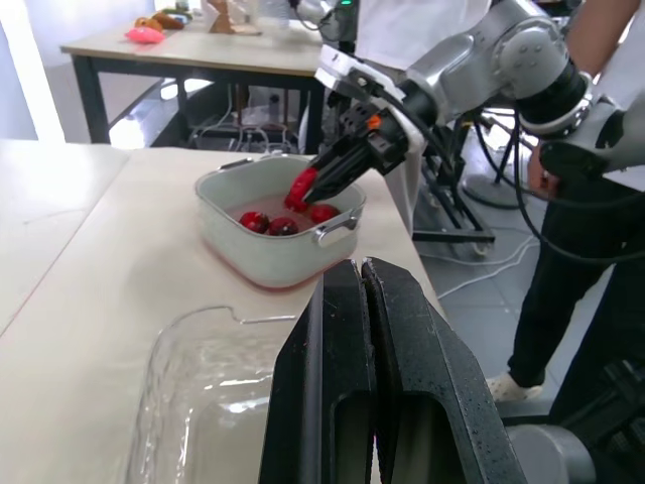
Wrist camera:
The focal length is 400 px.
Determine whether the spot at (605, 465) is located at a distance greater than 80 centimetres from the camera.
No.
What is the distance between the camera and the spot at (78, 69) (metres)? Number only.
1.071
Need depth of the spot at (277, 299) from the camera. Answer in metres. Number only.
0.379
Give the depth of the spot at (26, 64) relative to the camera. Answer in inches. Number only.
41.8
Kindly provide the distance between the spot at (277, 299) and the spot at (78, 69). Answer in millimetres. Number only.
1072
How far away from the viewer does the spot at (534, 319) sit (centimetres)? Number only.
96.2
